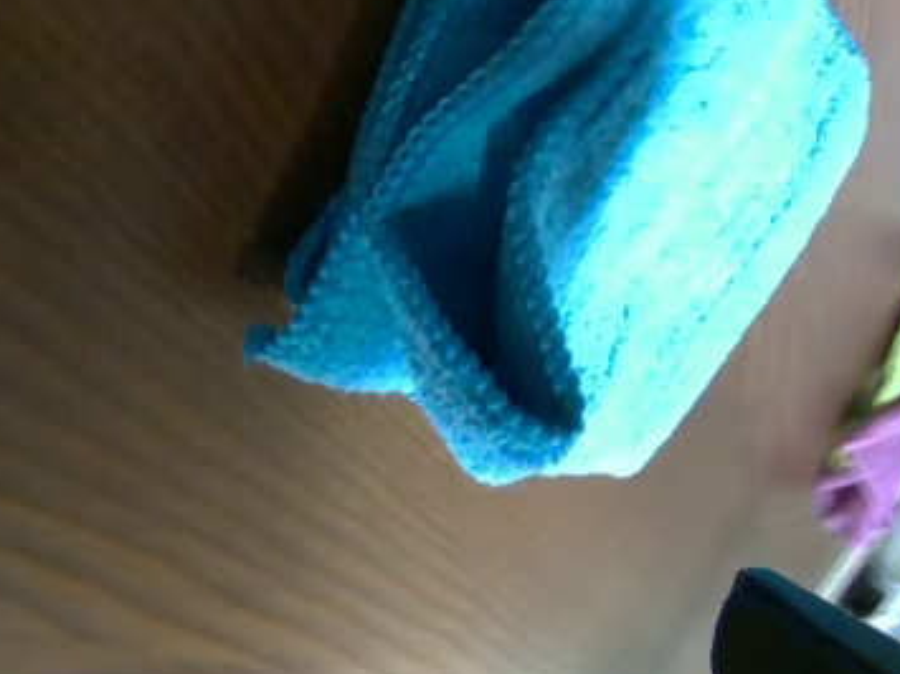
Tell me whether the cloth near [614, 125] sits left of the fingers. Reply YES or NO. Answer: NO.
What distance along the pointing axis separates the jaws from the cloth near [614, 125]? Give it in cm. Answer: 5.4 cm forward.
